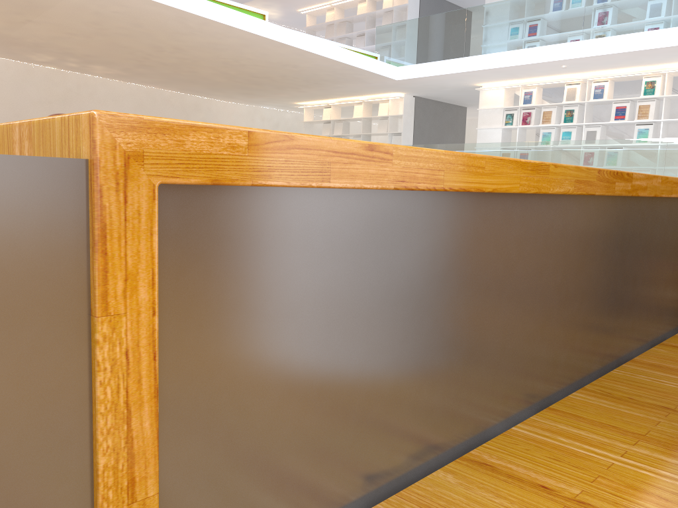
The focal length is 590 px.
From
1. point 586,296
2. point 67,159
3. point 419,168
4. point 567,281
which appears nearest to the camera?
point 67,159

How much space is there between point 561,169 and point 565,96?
29.8 feet

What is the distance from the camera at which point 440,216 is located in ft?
2.39

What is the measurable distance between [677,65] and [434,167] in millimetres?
9000

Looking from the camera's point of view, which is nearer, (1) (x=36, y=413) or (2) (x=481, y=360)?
(1) (x=36, y=413)

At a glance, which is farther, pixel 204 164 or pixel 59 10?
pixel 59 10

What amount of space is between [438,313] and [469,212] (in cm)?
14

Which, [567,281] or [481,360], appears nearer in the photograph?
[481,360]

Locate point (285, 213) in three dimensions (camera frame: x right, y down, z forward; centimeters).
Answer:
(-5, -4, 55)

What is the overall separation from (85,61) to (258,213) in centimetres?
1092

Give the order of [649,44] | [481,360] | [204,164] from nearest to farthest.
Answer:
[204,164] → [481,360] → [649,44]

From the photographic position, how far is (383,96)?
11.8 metres

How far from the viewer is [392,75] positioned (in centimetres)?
980

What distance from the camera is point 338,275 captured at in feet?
1.99

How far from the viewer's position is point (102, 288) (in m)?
0.42

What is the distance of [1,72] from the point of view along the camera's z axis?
32.8 feet

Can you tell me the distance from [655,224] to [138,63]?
1023 centimetres

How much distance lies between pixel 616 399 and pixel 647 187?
1.60 ft

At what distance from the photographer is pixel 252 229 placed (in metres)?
0.52

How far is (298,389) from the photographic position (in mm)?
581

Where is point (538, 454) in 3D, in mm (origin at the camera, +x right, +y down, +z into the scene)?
(279, 280, 821)

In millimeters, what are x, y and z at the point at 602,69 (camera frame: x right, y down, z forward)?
(3814, -2666, 8488)

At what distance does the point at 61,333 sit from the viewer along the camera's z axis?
41 centimetres
